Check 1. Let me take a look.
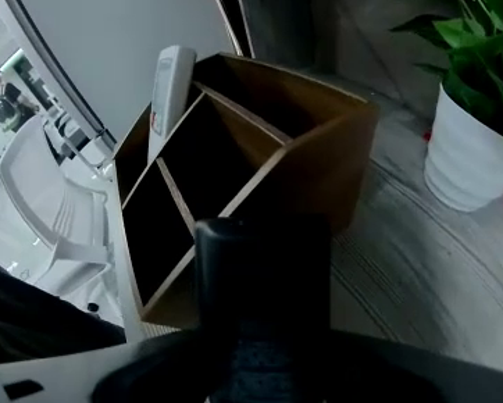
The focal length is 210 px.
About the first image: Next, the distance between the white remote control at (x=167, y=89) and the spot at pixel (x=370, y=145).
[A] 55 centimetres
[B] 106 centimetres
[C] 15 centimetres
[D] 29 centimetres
C
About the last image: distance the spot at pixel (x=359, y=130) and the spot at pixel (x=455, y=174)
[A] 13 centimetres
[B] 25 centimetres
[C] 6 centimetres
A
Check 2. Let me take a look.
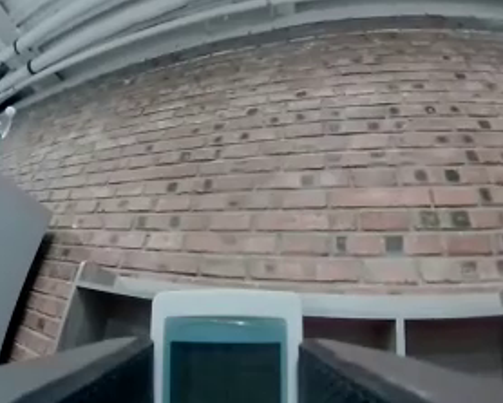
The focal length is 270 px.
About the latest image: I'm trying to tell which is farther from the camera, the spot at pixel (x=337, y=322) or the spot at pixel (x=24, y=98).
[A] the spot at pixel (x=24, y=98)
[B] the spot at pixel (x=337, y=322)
A
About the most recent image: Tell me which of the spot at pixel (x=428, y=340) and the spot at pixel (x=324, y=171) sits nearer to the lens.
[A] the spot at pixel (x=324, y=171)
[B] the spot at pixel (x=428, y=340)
B
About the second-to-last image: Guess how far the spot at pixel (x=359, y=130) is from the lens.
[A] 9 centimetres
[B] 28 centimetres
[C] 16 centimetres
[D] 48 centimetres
A
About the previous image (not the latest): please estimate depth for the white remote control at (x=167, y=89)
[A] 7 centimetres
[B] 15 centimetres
B
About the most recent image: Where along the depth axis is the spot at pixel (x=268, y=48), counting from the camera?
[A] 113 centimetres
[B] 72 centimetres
A
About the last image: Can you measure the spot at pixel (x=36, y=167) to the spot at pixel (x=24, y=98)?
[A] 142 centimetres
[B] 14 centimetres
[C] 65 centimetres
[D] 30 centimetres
A
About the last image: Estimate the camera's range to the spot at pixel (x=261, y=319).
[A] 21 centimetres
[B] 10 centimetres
B
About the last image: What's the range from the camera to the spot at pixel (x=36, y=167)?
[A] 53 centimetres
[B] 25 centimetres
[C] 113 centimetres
C
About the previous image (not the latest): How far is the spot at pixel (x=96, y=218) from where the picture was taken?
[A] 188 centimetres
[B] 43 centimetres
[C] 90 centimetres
C
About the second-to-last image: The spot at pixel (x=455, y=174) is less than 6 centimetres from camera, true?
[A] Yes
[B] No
B
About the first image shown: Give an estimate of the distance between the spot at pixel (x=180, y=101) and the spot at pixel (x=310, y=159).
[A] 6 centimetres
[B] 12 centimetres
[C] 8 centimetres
B
